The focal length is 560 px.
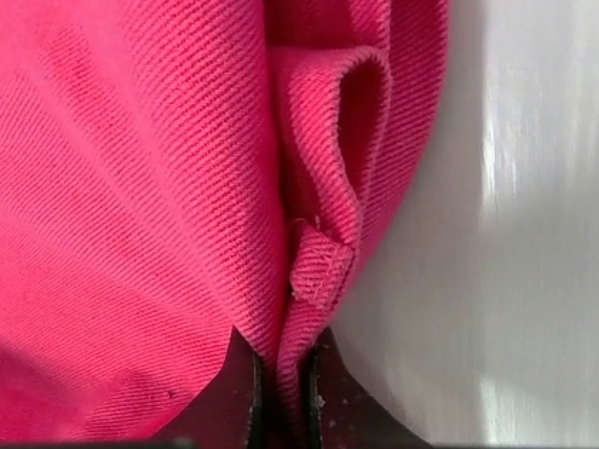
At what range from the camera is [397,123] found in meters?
0.12

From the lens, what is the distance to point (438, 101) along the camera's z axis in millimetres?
117

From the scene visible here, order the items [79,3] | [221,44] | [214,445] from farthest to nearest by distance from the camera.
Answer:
[79,3] → [221,44] → [214,445]

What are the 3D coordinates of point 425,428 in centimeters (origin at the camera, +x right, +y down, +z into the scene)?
(3.4, 5.6, 14.8)

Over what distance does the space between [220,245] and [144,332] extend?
7.2 cm

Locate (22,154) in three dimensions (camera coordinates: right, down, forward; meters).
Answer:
(-0.088, -0.022, 0.176)

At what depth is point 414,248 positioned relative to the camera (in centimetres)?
13.5

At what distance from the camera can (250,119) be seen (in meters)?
0.11

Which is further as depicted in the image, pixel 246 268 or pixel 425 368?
pixel 425 368

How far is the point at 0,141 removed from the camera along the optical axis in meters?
0.18

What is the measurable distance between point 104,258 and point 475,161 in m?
0.11

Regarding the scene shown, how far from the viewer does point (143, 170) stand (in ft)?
0.45

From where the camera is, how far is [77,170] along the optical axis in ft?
0.53

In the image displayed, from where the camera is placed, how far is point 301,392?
0.12 meters

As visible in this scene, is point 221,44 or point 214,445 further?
point 221,44

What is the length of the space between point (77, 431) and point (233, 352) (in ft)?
0.38

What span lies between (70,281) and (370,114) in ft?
0.41

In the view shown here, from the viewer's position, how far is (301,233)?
120mm

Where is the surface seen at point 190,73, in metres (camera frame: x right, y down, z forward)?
(-0.021, -0.029, 0.109)

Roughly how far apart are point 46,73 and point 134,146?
42 mm

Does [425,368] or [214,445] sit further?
[425,368]

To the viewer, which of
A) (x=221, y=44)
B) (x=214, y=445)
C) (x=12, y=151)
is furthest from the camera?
(x=12, y=151)

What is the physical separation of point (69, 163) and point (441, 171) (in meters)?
0.11
